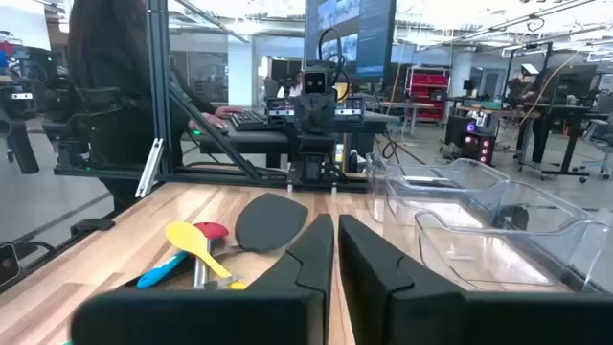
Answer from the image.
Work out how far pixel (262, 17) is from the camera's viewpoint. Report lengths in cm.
471.1 cm
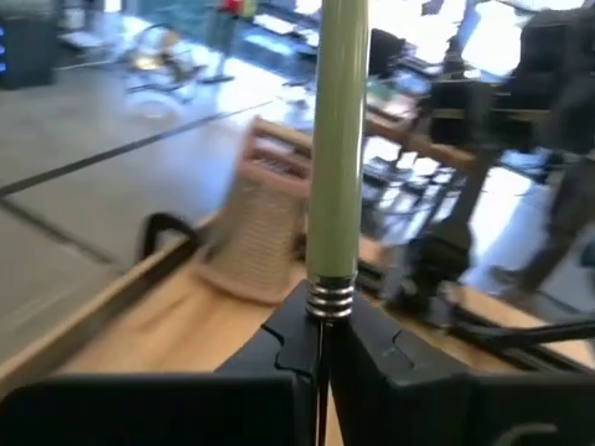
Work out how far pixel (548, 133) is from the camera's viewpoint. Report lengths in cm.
33.6 cm
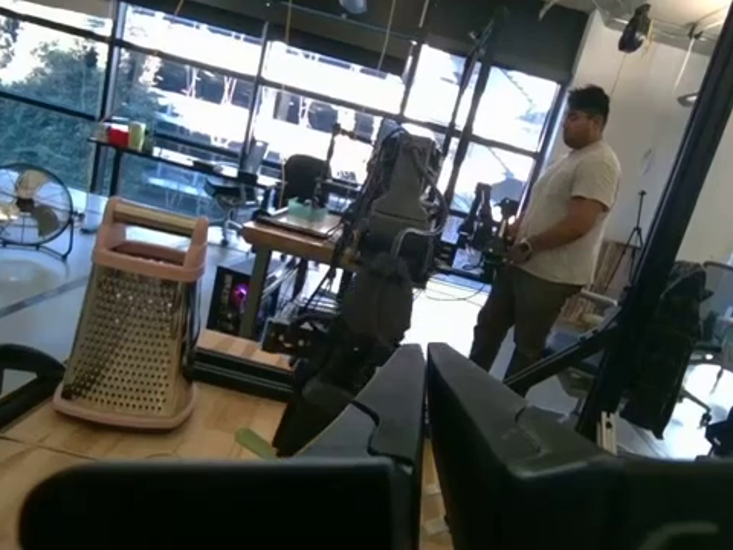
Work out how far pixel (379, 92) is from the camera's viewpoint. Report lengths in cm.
423.7 cm
